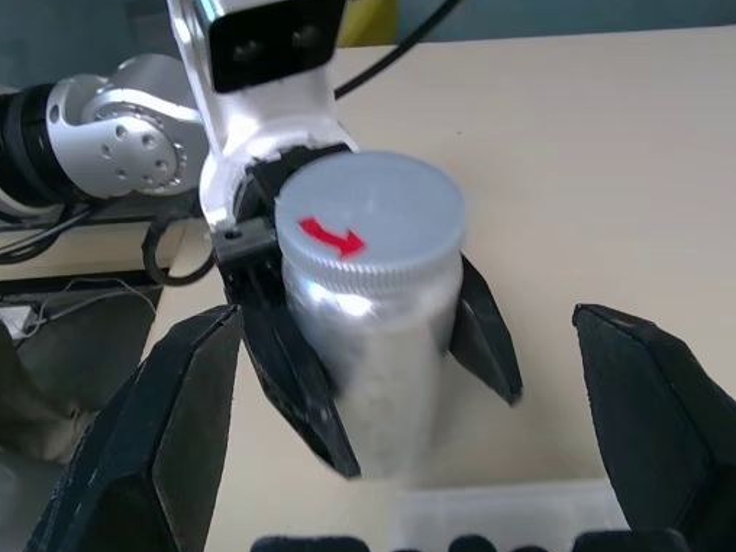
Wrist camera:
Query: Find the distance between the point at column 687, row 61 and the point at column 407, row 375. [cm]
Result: 63.0 cm
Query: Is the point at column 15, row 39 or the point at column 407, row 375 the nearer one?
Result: the point at column 407, row 375
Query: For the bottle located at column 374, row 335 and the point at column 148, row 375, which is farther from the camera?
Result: the bottle located at column 374, row 335
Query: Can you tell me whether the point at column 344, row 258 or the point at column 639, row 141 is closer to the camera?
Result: the point at column 344, row 258
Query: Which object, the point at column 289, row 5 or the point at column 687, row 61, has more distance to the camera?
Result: the point at column 687, row 61
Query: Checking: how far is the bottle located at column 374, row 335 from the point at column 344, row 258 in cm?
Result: 2.5 cm
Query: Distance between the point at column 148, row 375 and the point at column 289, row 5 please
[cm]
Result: 12.0 cm
